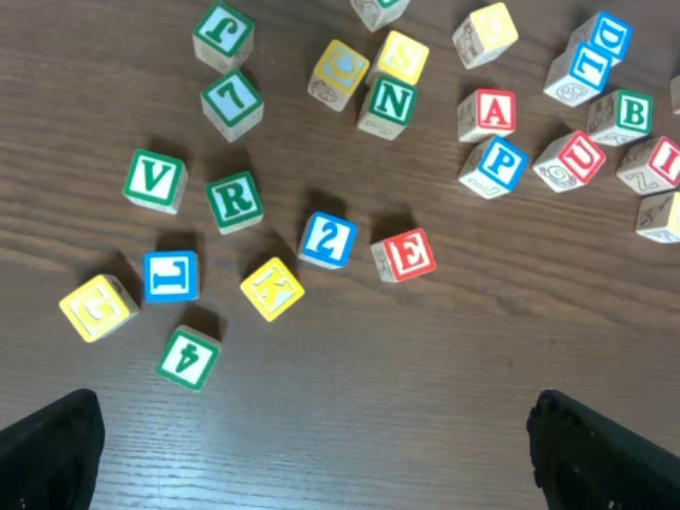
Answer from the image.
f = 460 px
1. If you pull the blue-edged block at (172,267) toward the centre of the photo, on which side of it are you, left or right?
right
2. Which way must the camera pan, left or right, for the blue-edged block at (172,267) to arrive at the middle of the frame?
left
